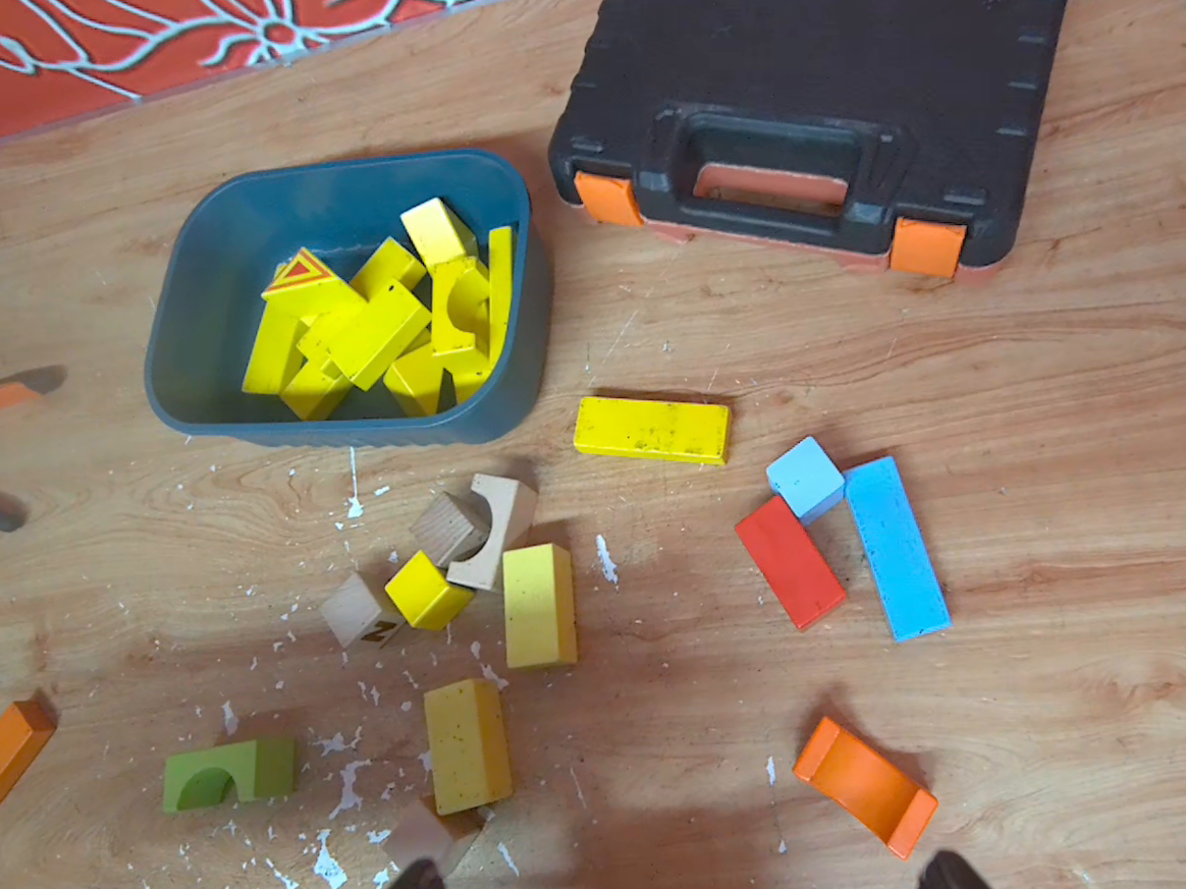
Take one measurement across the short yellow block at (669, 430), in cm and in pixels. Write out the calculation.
Physical size: about 8.9 cm
Edge pixels: (577, 424), (726, 435)
Apparent size = sqrt((726 - 577)^2 + (435 - 424)^2) = 149 px
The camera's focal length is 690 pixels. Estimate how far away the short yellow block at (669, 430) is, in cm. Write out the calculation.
Depth = focal length * physical size / apparent size = 690 * 8.9 / 149 = 41.2 cm
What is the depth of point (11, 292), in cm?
56.5
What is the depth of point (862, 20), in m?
0.380
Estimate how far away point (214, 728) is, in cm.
42.5
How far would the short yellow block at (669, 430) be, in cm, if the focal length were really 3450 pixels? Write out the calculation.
Depth = focal length * physical size / apparent size = 3450 * 8.9 / 149 = 206.1 cm
